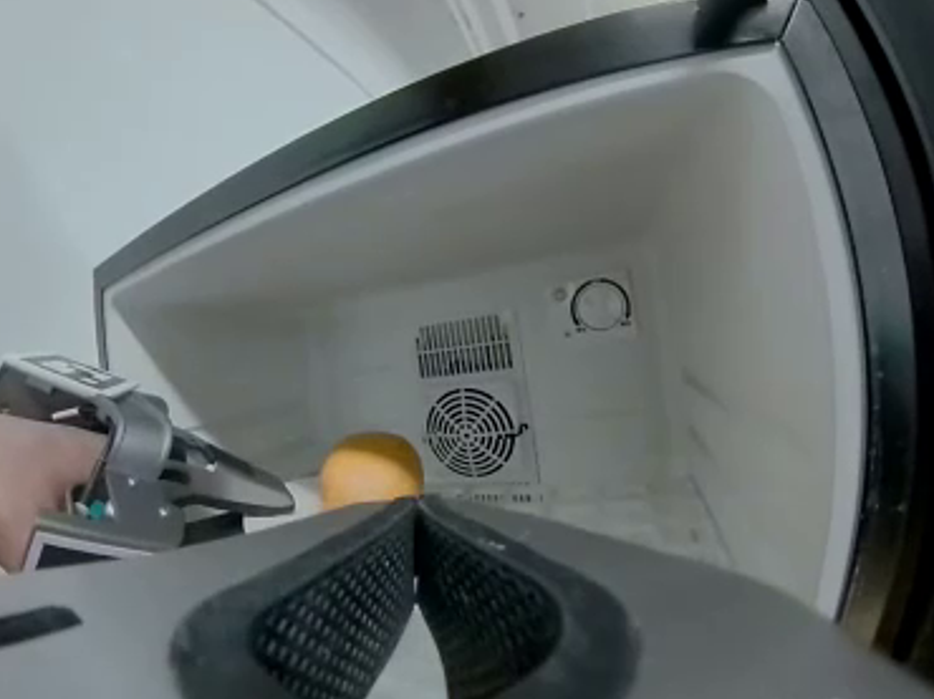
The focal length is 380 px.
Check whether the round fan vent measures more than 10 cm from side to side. no
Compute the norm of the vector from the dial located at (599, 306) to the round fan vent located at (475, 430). About 14.3 cm apart.
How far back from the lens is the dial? Somewhere near 26.9 cm.
